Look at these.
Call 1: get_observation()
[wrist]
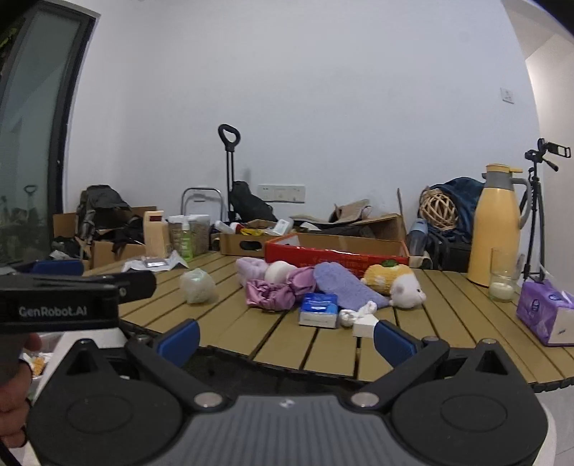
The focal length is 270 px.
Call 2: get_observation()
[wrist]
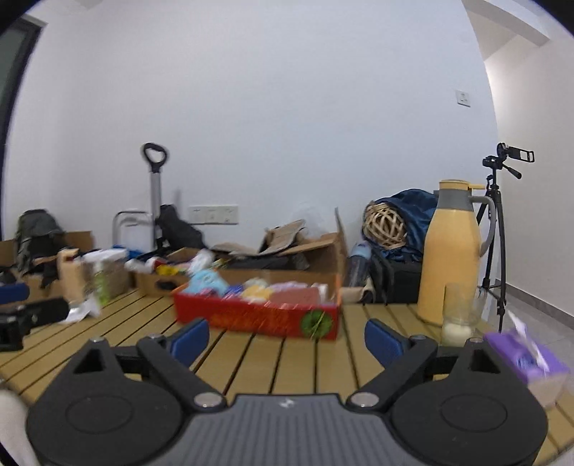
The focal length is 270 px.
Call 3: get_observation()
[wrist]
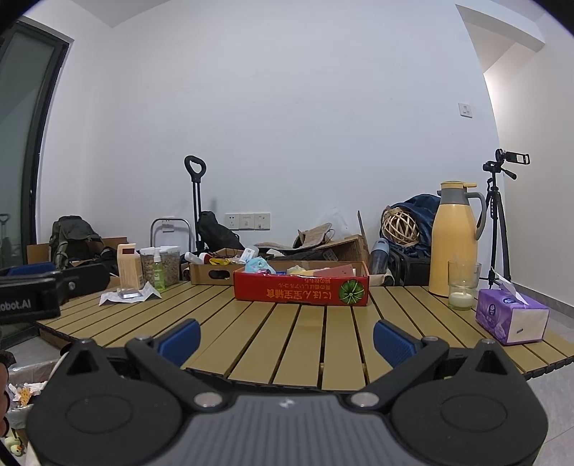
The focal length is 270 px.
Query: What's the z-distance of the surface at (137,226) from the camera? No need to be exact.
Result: 5 ft
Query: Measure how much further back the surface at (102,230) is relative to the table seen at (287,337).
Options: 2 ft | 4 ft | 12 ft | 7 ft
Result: 4 ft
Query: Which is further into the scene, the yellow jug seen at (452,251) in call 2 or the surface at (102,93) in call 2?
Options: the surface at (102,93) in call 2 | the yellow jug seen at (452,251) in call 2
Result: the surface at (102,93) in call 2
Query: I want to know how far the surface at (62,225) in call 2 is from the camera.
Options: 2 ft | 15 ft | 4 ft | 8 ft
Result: 4 ft
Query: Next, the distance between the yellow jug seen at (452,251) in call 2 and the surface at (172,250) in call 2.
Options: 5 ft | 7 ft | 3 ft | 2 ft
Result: 3 ft
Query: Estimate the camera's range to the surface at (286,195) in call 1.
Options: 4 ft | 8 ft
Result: 4 ft
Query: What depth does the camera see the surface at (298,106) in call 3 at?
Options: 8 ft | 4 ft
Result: 4 ft
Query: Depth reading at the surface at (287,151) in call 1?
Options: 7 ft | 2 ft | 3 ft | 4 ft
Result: 4 ft
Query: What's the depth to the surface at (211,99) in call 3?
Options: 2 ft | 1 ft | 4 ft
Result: 4 ft
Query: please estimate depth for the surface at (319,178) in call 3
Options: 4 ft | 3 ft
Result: 4 ft
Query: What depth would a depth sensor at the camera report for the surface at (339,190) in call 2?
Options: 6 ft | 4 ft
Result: 4 ft
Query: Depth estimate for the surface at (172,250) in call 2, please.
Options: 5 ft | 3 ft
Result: 3 ft
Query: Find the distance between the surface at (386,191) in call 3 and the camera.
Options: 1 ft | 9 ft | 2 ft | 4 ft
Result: 4 ft
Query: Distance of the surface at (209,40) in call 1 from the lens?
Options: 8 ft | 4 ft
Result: 4 ft
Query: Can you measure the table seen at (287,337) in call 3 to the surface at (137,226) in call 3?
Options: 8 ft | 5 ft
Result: 5 ft
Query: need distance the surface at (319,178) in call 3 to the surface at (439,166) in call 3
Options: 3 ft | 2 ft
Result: 2 ft
